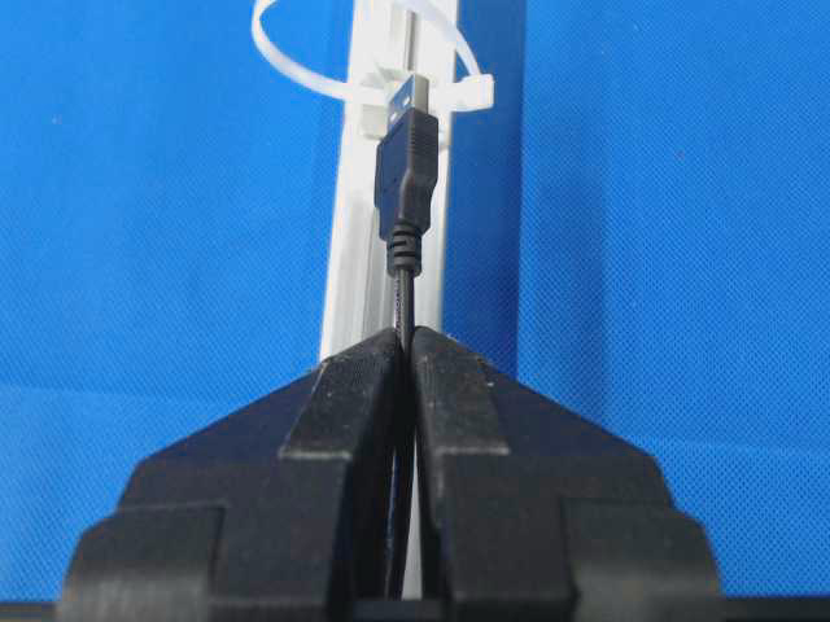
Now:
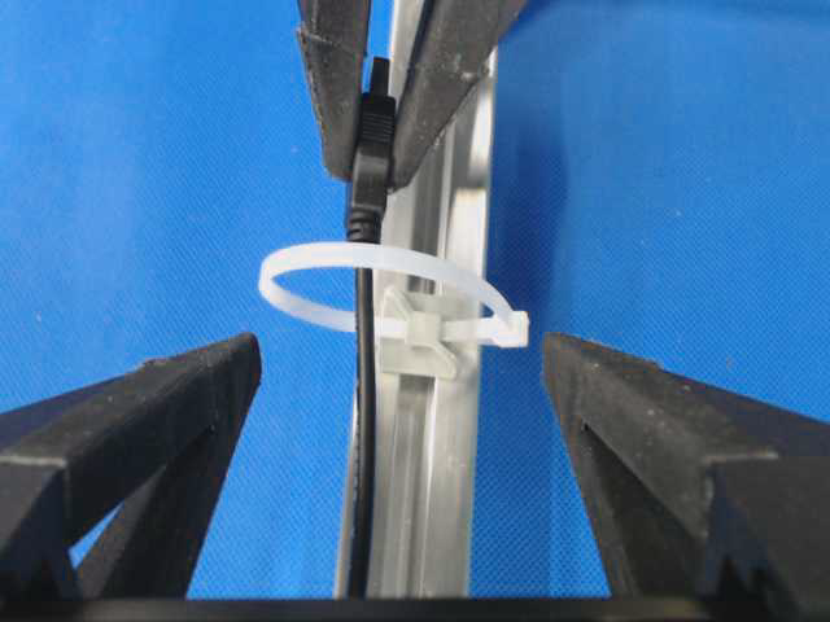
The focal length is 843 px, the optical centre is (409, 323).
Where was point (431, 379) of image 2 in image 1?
hidden
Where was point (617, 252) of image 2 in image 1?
[582, 62]
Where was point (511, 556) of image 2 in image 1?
[483, 319]
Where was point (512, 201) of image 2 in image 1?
[485, 19]
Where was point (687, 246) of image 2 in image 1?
[646, 57]
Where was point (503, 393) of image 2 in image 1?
[476, 183]
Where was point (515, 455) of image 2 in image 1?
[487, 235]
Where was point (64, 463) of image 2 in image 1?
on the gripper
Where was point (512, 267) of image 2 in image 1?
hidden
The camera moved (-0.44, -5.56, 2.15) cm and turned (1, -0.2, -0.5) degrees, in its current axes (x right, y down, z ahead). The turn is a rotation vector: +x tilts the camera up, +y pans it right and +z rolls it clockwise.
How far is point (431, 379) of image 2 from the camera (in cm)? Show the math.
Match in image 1: hidden, so can't triangulate
Depth by eye ≈ 19.9 cm
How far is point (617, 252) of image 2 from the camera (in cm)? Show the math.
Match in image 1: (582, 62)
Lens distortion: small
Without the rotation = (582, 62) rotated by (-1, 0.2, 0.5) degrees = (586, 79)
Parallax in y = 79 - 252 = -173 px
Pixels from centre = 79 - 323 = -244 px
Depth = (focal length · move down - pixels from centre · move ahead) / parallax = (843 · (-5.56) - (-244) · 2.15) / (-173) = (-4687.08 - (-524.6)) / (-173) = -4162.48 / (-173) = 24.1 cm
